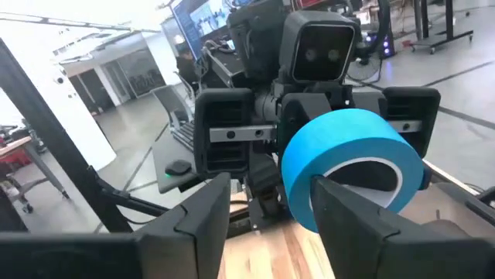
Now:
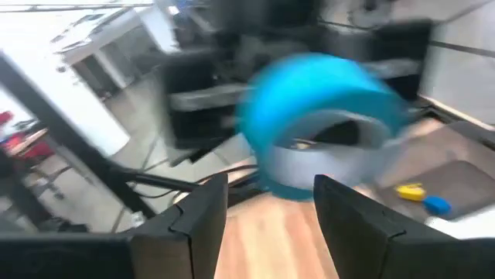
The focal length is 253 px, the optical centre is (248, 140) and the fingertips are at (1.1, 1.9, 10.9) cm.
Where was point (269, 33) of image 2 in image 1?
[297, 84]
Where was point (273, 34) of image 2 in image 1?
[300, 85]
